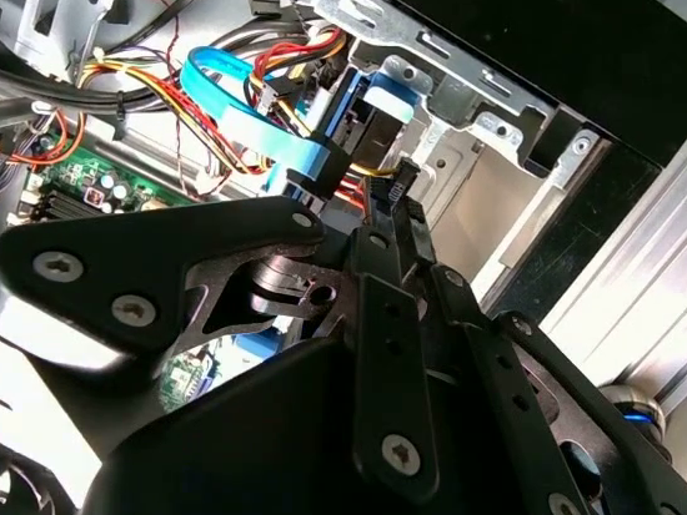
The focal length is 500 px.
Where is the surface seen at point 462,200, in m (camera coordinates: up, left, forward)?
(0.035, -0.073, 0.301)

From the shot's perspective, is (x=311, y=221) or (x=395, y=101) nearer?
(x=311, y=221)

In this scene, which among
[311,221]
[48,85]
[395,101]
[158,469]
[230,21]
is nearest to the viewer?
[158,469]

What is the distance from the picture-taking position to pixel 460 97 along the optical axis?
6.44 inches

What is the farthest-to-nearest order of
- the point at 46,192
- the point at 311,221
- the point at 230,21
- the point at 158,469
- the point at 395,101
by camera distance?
the point at 46,192 > the point at 230,21 > the point at 395,101 > the point at 311,221 > the point at 158,469

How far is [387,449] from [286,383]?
0.79 inches

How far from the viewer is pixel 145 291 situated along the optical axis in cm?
7.4

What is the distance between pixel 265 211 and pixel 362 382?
4.8 cm

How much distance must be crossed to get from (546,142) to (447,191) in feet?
0.585

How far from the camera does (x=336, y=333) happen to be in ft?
0.314

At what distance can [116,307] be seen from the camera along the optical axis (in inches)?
2.76

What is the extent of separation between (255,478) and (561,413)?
73mm

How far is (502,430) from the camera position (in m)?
0.076

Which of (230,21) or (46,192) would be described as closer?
(230,21)

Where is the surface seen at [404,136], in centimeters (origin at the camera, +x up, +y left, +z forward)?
(4.3, -2.2, 17.4)

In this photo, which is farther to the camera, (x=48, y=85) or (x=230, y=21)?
(x=230, y=21)

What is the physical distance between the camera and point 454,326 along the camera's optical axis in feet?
0.351

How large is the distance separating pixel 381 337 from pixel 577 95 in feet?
0.336

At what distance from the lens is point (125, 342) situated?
2.62 inches

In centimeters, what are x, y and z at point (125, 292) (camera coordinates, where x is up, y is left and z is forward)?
(-0.5, 3.2, 7.3)

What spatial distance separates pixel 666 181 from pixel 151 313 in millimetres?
362

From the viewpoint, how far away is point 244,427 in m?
0.068

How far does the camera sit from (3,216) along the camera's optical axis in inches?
13.63
